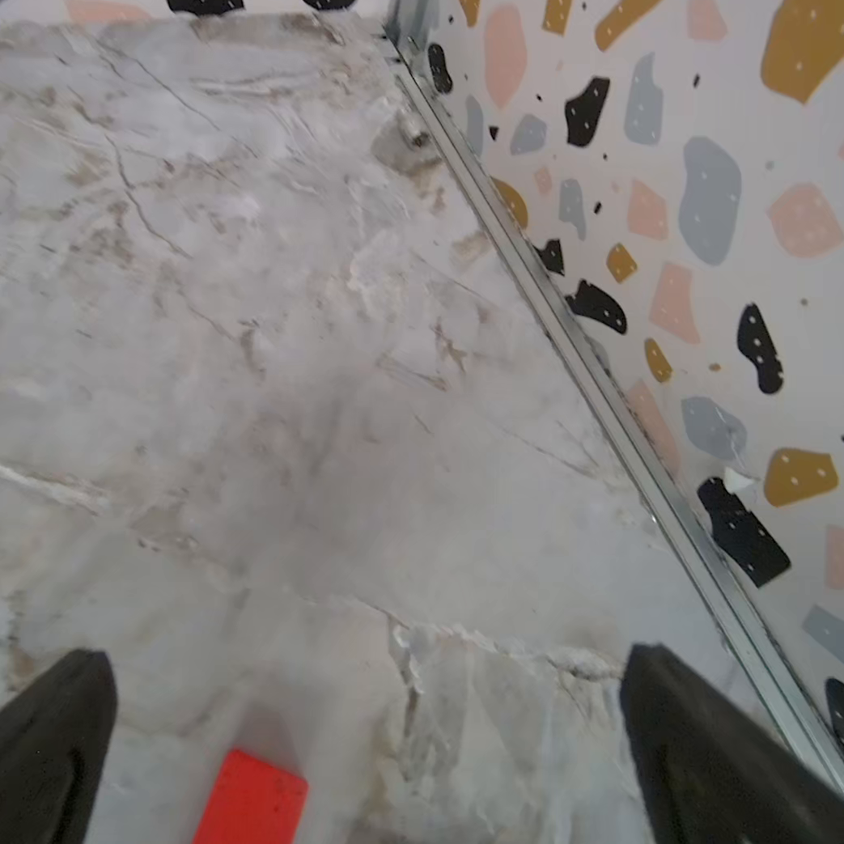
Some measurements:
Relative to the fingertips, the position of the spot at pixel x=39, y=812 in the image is lower.
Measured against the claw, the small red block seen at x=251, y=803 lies left.
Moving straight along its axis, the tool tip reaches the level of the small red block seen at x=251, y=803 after 33 millimetres.
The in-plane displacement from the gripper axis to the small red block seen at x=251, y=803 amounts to 38 millimetres to the left and 103 millimetres down.
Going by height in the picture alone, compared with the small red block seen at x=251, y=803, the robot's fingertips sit higher.
